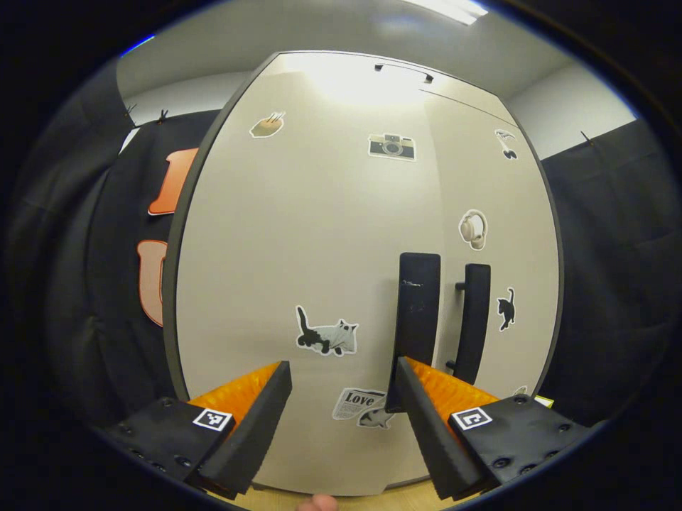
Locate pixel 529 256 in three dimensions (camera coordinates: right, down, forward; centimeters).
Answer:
(24.1, 0.0, 21.7)

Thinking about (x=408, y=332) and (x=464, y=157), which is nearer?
(x=408, y=332)

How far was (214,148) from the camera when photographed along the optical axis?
0.21m

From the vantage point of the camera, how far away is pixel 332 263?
195 mm

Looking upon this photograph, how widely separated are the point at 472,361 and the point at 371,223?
17.1 centimetres

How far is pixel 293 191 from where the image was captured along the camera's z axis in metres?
0.20

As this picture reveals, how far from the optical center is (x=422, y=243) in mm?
205

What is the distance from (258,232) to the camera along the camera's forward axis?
0.19m

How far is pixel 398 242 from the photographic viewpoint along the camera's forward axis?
20.4cm

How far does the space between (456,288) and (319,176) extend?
7.22 inches

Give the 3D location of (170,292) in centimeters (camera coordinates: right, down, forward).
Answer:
(-16.7, 3.9, 17.4)

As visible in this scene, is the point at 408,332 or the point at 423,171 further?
the point at 423,171

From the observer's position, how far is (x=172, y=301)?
172 mm

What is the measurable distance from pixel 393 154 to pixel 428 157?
1.74 inches

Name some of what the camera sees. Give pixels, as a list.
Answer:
- shoe cabinet (352, 75)

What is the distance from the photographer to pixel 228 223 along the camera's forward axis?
193 millimetres

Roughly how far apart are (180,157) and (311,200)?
2.488 ft
